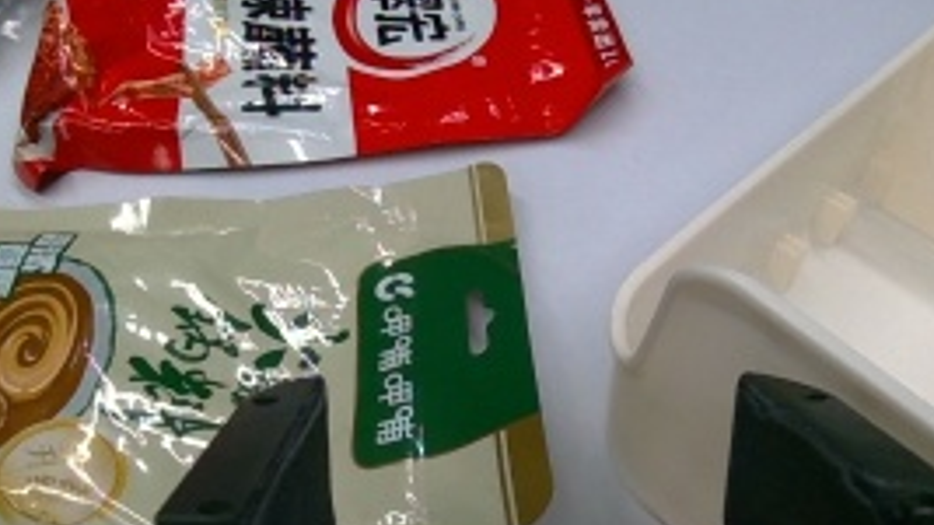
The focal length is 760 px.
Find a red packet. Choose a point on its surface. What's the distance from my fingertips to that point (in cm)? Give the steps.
Where the fingertips would meet: pixel (524, 419), depth ≈ 11.2 cm
Red packet: pixel (225, 61), depth ≈ 27.6 cm
Forward = object depth − fingertip depth = 27.6 − 11.2 = 16.4 cm
Right of the fingertips ≈ -9.6 cm
Down from the fingertips ≈ -12.1 cm
Total distance = √(forward² + right² + down²) = √(16.4² + (-9.6)² + (-12.1)²) = 22.5 cm
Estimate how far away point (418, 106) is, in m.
0.263
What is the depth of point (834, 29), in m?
0.294
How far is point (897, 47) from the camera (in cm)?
28.7
